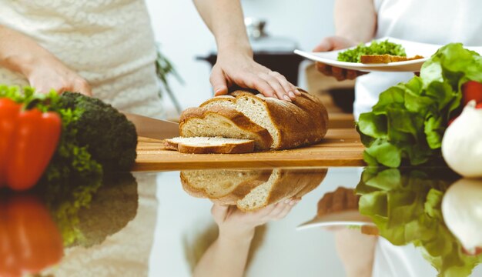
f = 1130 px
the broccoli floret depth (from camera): 1.44 metres
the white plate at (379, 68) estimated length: 0.25 metres
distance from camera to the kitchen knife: 1.85 metres
